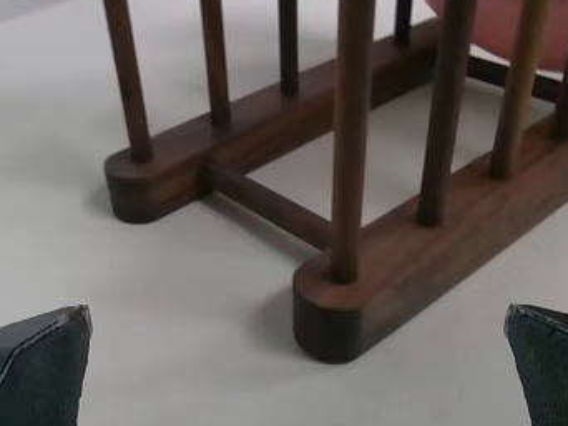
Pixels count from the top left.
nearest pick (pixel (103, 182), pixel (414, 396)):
pixel (414, 396)
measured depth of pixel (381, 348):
18.1 centimeters
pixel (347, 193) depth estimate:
16.2 centimeters
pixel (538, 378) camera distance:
9.5 centimeters
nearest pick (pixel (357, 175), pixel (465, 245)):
pixel (357, 175)
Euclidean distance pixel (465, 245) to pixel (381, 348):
4.2 centimeters
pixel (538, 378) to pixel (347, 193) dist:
7.6 centimeters
